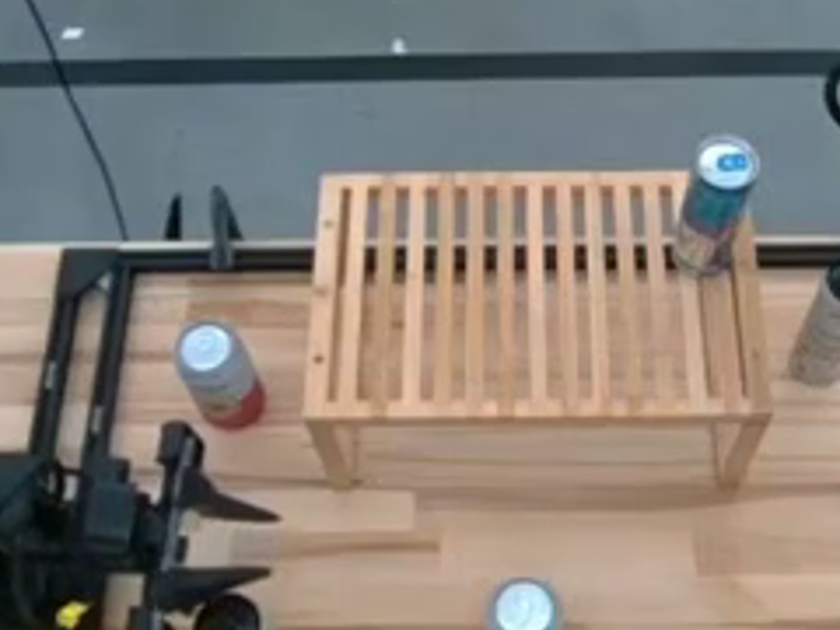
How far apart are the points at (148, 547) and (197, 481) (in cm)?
6.6
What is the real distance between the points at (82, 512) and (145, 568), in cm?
6.4
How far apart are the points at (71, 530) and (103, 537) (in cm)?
7.2
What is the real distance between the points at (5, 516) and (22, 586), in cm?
15.2
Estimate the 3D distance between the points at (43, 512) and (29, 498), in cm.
2.4
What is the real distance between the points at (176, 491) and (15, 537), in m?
0.120
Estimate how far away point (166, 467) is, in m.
0.875
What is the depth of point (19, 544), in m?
0.817
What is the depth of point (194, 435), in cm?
89.4
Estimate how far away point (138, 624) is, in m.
0.814
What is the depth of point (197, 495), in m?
0.858
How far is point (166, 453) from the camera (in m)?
0.862
